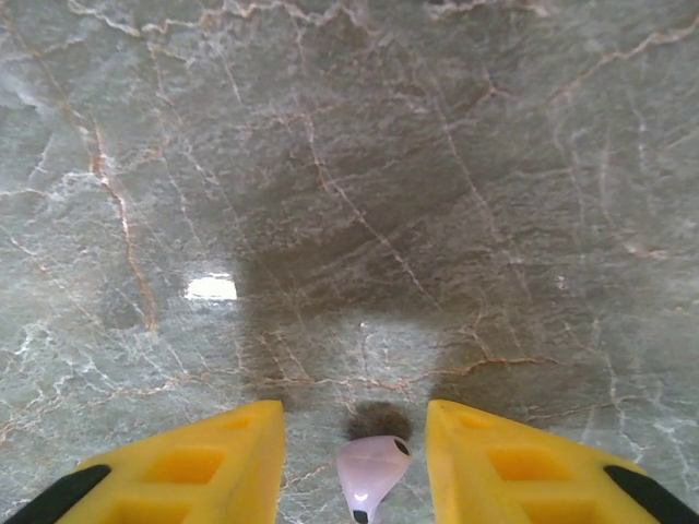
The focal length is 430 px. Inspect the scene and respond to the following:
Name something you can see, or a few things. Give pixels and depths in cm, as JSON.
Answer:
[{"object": "grey veined desk", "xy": [459, 164], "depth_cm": 6.7}]

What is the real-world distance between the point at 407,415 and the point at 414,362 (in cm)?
1.5

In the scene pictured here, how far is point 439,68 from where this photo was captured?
61mm

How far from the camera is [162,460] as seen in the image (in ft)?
0.22

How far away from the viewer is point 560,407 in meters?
0.09

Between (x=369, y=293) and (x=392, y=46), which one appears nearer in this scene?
(x=392, y=46)

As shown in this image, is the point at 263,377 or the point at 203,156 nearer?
the point at 203,156

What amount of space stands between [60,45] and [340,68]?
44mm

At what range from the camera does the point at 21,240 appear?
3.30 inches

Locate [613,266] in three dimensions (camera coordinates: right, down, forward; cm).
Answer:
(4.4, 0.1, 7.2)

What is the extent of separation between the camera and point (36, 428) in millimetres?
113

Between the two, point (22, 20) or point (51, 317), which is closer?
point (22, 20)

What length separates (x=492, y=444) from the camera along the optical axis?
0.07 meters

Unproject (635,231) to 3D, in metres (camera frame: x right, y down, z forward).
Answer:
(0.045, -0.004, 0.068)

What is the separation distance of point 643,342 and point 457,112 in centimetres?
5.5

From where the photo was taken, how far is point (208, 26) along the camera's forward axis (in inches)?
2.42

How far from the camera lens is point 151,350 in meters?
0.09
